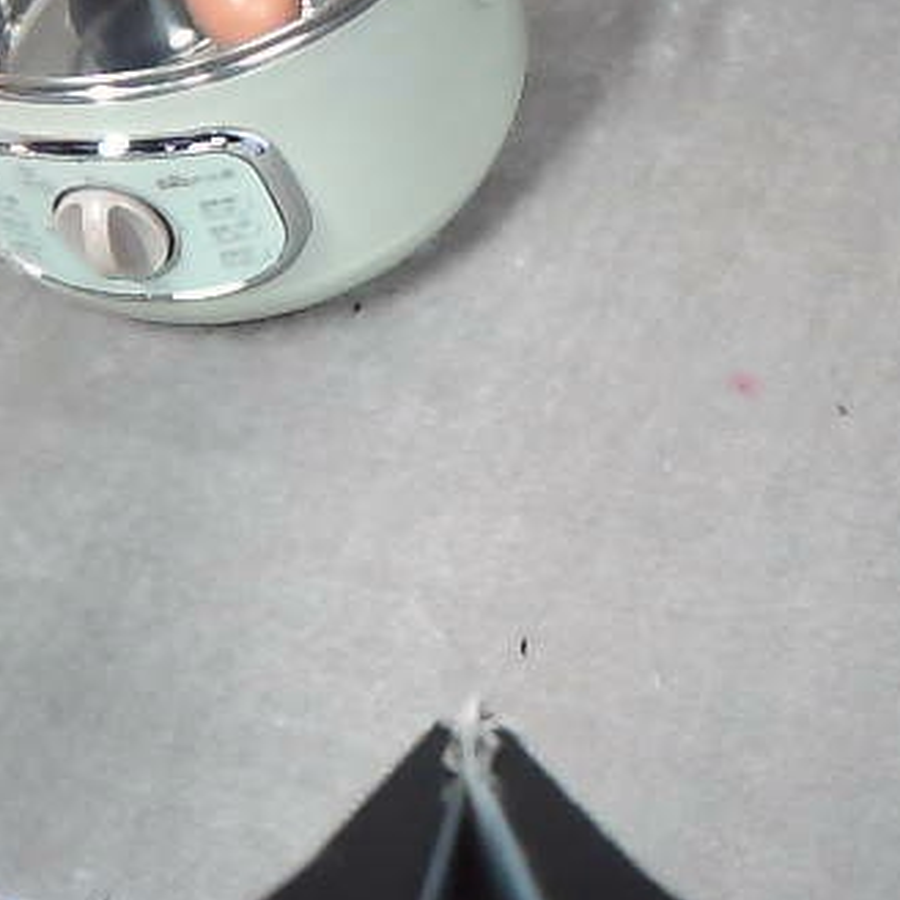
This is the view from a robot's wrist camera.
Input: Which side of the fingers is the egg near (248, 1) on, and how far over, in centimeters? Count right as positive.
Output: -9.0
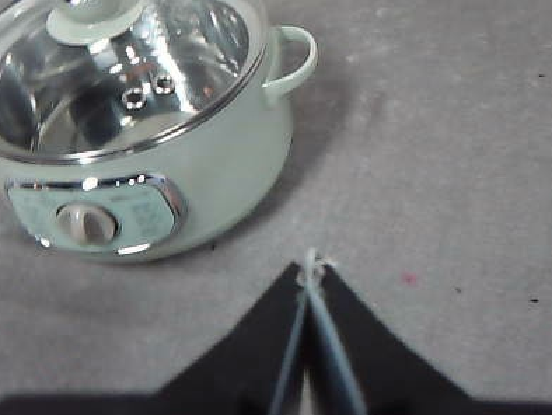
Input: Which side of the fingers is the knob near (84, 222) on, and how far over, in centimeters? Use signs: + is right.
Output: -15.2
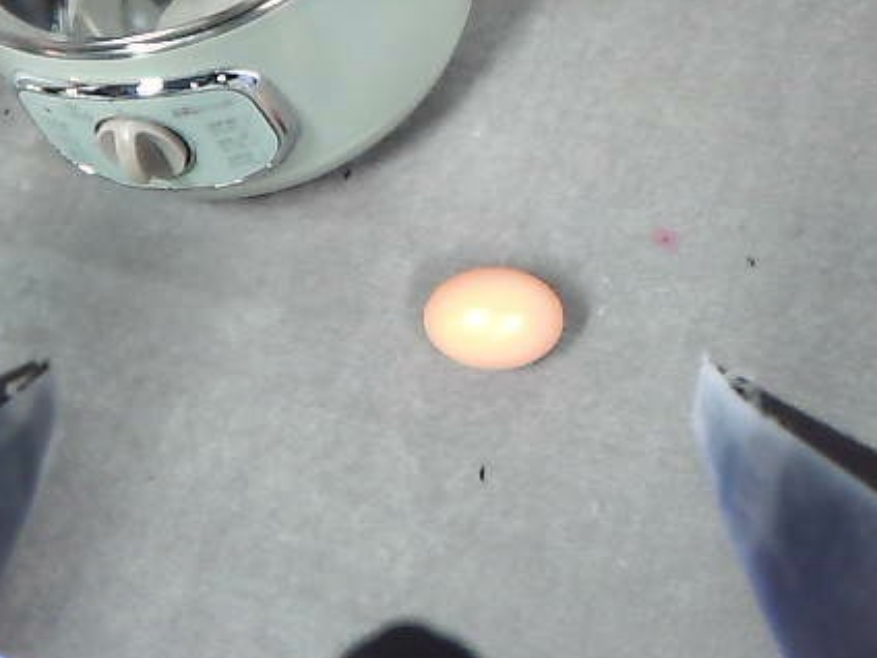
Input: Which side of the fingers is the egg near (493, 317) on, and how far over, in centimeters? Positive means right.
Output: +3.9
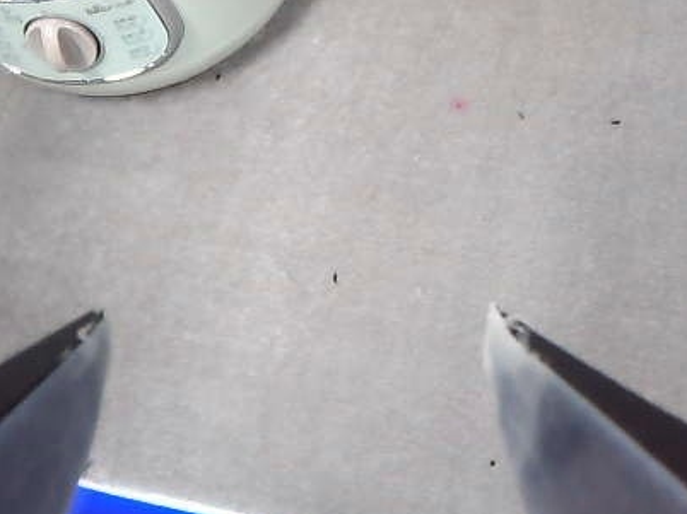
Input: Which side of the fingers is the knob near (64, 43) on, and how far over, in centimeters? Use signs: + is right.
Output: -13.3
